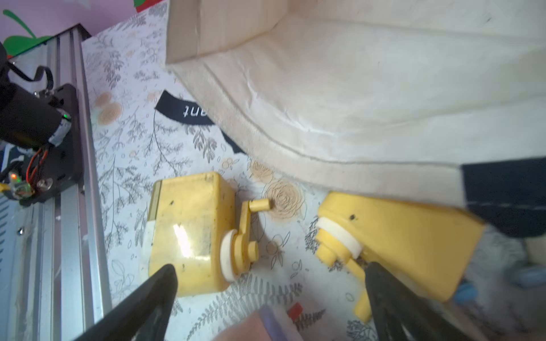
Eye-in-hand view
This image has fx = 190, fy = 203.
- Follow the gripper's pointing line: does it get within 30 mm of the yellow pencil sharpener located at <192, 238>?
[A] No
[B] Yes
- [A]
